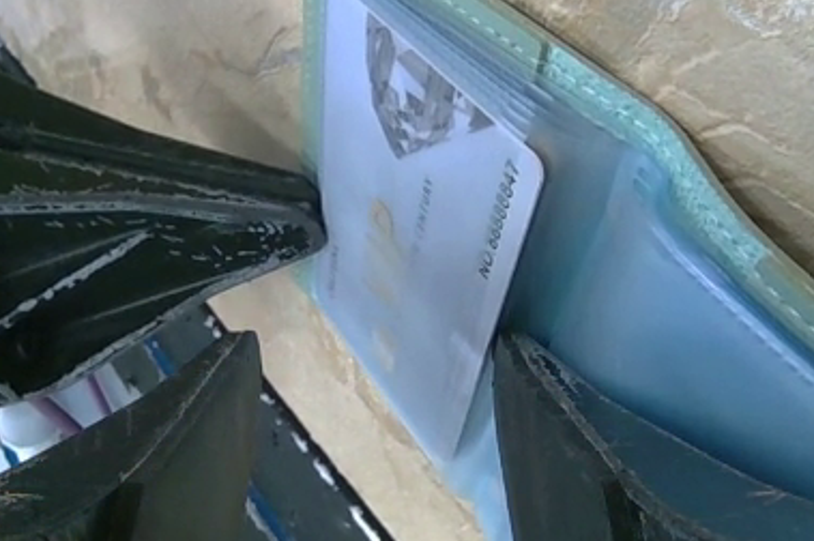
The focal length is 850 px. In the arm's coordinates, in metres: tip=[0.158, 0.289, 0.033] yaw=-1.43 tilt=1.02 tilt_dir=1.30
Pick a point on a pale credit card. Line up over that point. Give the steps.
Pale credit card: at (428, 187)
Where the gripper would land: (439, 323)
Gap right in the image: about -0.002 m
Gap up in the image: about 0.028 m
Image right, in the arm's axes = (cos(yaw), sin(yaw)) = (cos(-1.43), sin(-1.43)) = (0.140, -0.990)
Image up, in the arm's axes = (-sin(yaw), cos(yaw)) = (0.990, 0.140)
Move = gap right * image right + gap up * image up = -0.002 * (0.140, -0.990) + 0.028 * (0.990, 0.140) = (0.027, 0.006) m
Target = tip + move = (0.158, 0.289) + (0.027, 0.006) = (0.185, 0.295) m
Distance to move = sqrt(0.027^2 + 0.006^2) = 0.028 m
Already lined up (within 0.02 m)? 0.028 >= 0.02, so no
